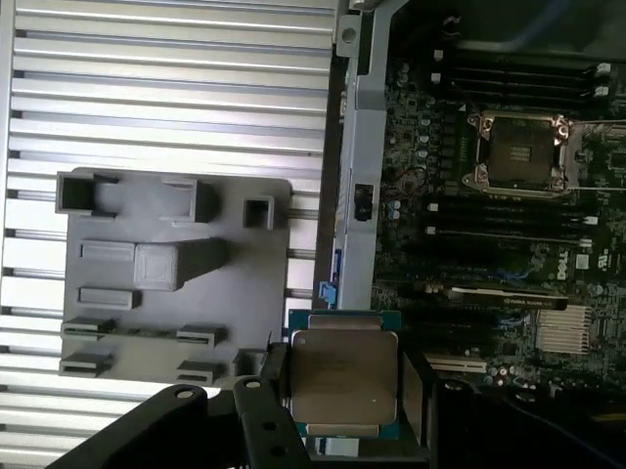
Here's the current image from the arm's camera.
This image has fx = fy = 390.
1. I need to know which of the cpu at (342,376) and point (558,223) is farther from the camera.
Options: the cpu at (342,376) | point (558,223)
point (558,223)
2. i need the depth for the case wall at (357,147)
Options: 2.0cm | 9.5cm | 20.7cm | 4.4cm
20.7cm
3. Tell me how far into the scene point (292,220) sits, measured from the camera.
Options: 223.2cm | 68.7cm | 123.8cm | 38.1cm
38.1cm
